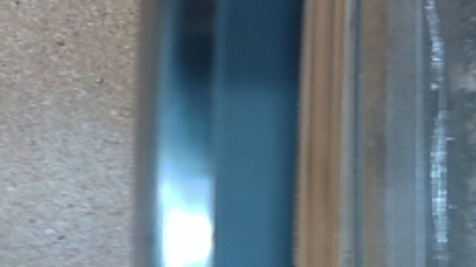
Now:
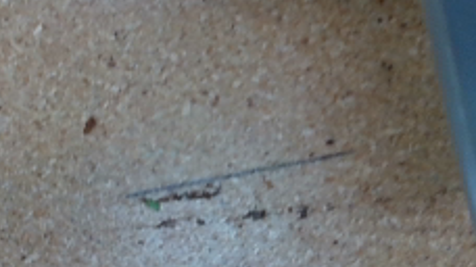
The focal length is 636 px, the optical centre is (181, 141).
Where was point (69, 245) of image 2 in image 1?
out of view
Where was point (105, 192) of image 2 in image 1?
out of view
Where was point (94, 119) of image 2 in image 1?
out of view
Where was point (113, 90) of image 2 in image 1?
out of view
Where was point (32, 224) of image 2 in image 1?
out of view
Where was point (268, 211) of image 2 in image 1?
out of view
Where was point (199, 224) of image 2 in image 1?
out of view
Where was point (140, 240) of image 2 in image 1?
out of view
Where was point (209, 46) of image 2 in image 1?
out of view
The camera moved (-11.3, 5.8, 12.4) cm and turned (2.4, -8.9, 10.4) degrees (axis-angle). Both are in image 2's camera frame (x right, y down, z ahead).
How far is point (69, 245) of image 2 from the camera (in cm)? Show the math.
In image 1: out of view, so can't triangulate
Depth ≈ 17.6 cm
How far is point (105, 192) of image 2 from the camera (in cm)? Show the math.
In image 1: out of view, so can't triangulate
Depth ≈ 17.5 cm
